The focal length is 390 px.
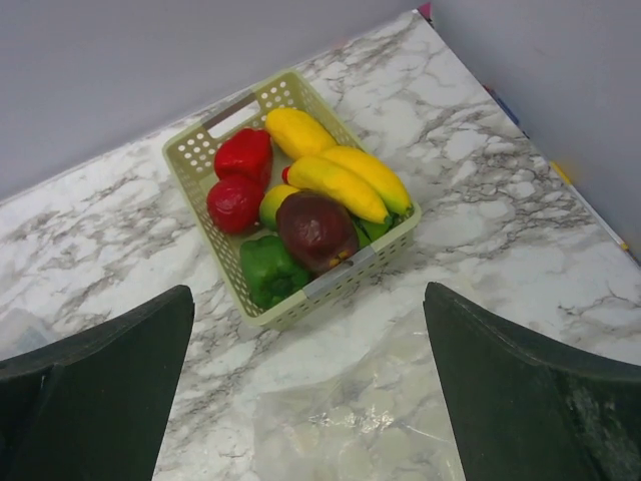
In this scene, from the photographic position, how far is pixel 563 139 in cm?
47.3

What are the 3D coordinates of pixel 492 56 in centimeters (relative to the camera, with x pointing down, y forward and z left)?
(-25.8, 54.0, -23.5)

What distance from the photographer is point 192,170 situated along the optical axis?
0.557 meters

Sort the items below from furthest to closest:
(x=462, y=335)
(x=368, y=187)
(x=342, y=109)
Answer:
(x=342, y=109)
(x=368, y=187)
(x=462, y=335)

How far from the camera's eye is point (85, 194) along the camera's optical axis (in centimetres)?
63.1

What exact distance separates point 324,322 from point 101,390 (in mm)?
374

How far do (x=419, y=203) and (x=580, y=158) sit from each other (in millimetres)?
193

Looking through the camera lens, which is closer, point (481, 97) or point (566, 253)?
point (566, 253)

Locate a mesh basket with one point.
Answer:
[192,172]

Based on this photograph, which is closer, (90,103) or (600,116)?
(600,116)

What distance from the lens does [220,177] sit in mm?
514

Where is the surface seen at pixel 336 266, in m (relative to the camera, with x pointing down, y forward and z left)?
(0.023, 0.380, -0.012)

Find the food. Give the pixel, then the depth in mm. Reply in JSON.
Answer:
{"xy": [305, 205], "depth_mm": 370}

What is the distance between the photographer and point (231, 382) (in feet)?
1.468

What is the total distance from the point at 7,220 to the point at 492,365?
794 millimetres

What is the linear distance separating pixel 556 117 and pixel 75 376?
0.542m

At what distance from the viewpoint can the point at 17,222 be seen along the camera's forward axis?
639 mm

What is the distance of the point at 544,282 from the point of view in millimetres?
418

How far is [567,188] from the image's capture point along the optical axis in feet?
1.503
